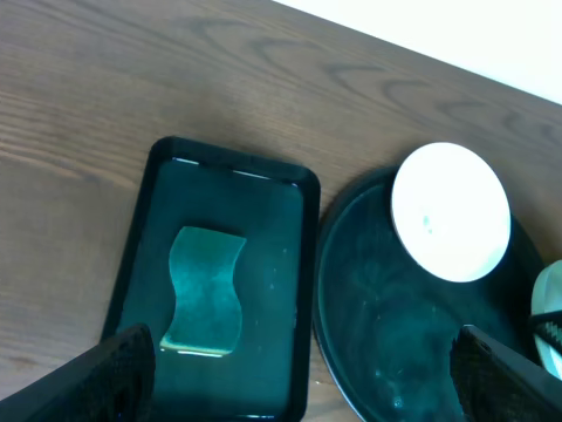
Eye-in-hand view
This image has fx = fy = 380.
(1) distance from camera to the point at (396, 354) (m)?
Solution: about 0.426 meters
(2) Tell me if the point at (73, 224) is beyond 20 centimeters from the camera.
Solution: yes
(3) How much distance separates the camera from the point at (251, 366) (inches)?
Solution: about 15.0 inches
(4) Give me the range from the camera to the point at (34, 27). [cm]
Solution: about 45.3 centimeters
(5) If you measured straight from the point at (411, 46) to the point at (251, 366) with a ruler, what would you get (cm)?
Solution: about 54.9 centimeters
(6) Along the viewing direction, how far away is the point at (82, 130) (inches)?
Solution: about 16.7 inches
